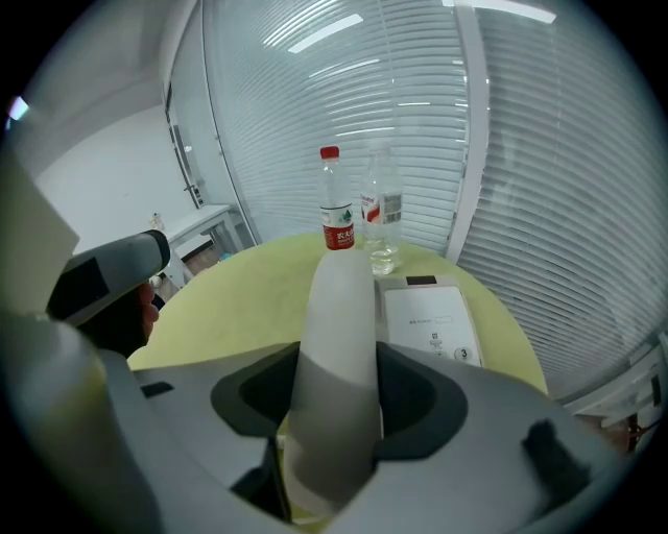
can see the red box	No.
